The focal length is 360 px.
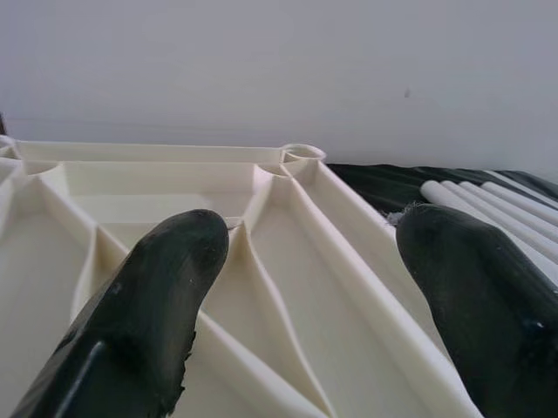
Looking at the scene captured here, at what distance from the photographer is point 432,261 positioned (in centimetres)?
8.4

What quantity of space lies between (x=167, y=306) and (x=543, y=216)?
503 millimetres

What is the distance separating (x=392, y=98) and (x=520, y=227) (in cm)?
29.3

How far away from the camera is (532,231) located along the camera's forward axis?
37.1 cm

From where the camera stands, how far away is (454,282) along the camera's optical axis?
7.5 cm

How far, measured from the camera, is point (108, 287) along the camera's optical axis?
0.063 metres

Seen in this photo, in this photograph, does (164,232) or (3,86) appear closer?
(164,232)

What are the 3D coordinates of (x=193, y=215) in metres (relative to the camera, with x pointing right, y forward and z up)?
(-0.023, 0.095, -0.002)

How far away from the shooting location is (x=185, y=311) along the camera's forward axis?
75mm

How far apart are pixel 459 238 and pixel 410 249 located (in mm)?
21

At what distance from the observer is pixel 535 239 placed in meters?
0.351

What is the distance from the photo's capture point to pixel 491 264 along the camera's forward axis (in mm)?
66

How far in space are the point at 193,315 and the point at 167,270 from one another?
22 mm

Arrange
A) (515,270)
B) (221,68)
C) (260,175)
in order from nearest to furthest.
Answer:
(515,270)
(260,175)
(221,68)

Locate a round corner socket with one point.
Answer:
(302, 151)

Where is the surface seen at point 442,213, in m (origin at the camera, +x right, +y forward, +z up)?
(0.040, 0.087, -0.001)

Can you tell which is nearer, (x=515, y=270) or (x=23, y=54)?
(x=515, y=270)

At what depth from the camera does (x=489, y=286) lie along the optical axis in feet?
0.213
